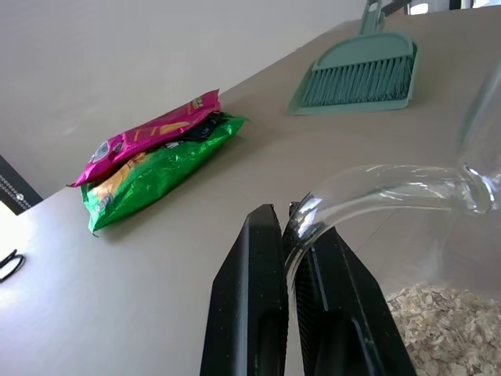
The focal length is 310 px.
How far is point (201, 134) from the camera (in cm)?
35.0
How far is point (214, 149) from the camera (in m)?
0.338
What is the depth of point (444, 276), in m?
0.153
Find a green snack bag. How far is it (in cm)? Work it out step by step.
Location: (162, 168)
Edge pixels: (88, 210), (242, 123)
Size in pixels = sqrt((242 - 88)**2 + (210 - 123)**2) = 177 px
Real size ~ 18.9 cm
Depth = focal length * real size / size in pixels = 310 * 18.9 / 177 = 33.1 cm
